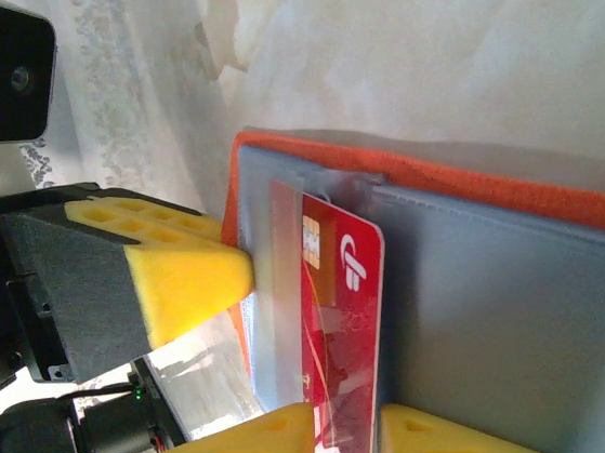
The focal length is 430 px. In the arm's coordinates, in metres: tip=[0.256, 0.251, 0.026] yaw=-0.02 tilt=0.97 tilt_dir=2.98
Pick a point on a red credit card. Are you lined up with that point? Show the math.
Red credit card: at (341, 325)
Where the gripper would land, going straight down: (352, 423)
Error right in the image ~ -0.005 m
Error up in the image ~ 0.022 m
Image right, in the arm's axes = (cos(yaw), sin(yaw)) = (cos(-0.02), sin(-0.02)) = (1.000, -0.020)
Image up, in the arm's axes = (-sin(yaw), cos(yaw)) = (0.020, 1.000)
Move = error right * image right + error up * image up = -0.005 * (1.000, -0.020) + 0.022 * (0.020, 1.000) = (-0.005, 0.022) m
Target = tip + move = (0.256, 0.251) + (-0.005, 0.022) = (0.251, 0.273) m
Length of the move = sqrt((-0.005)**2 + 0.022**2) = 0.023 m
Lined up (within 0.02 m)? 0.023 >= 0.02, so no
